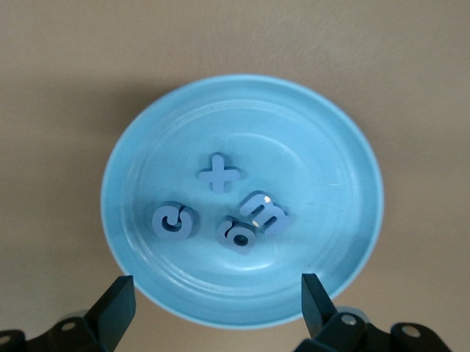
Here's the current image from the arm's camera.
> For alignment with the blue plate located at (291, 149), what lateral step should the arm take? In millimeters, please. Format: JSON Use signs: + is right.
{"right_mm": 51}
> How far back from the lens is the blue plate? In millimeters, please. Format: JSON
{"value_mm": 205}
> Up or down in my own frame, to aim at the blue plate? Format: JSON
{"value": "up"}
